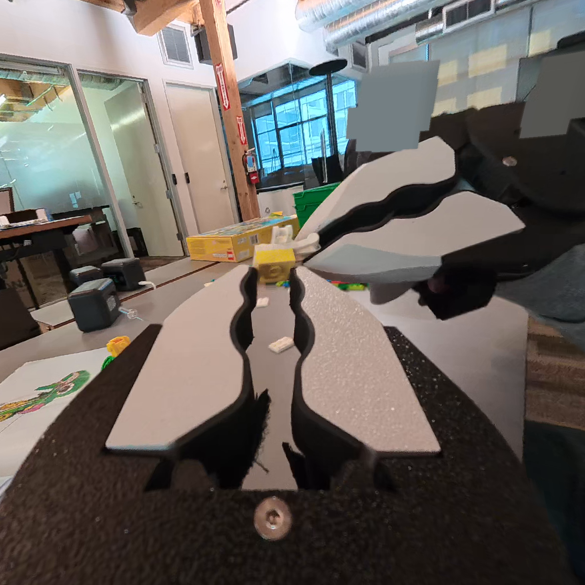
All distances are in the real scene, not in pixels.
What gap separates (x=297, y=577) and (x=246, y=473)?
6.44 inches

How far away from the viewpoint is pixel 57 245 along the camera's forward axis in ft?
5.12

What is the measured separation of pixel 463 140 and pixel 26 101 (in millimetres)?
4562

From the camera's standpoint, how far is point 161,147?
438.8 centimetres

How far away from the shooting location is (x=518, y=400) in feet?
0.73

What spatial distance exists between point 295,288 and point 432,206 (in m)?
0.08

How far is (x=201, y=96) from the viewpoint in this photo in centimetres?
486.4

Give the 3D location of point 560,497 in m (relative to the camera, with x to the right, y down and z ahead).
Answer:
(0.213, 0.166, 0.276)

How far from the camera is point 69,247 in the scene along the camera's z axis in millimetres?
3781

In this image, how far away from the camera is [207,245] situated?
0.78 metres

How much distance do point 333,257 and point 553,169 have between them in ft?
0.35

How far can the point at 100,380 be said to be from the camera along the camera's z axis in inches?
2.88

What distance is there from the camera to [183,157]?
468.6 cm

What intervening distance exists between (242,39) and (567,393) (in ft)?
18.24

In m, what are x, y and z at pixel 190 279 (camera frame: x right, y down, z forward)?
(-0.215, -0.026, 0.647)

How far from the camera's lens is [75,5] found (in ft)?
11.00

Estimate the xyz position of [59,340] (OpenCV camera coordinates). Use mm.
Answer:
(-330, 68, 429)

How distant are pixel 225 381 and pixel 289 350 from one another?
25.2cm
